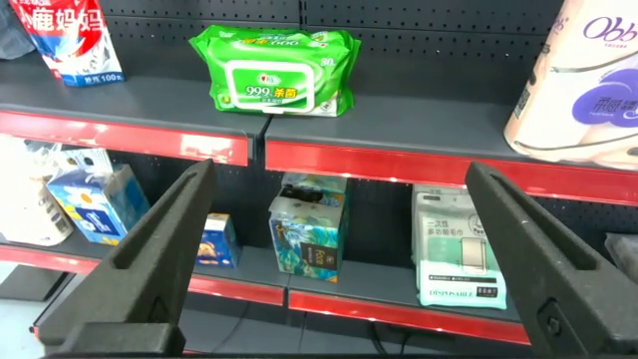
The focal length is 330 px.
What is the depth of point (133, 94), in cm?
50.9
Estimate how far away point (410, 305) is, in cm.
67.3
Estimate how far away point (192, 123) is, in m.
0.446
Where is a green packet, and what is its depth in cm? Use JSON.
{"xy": [280, 70], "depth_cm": 41.1}
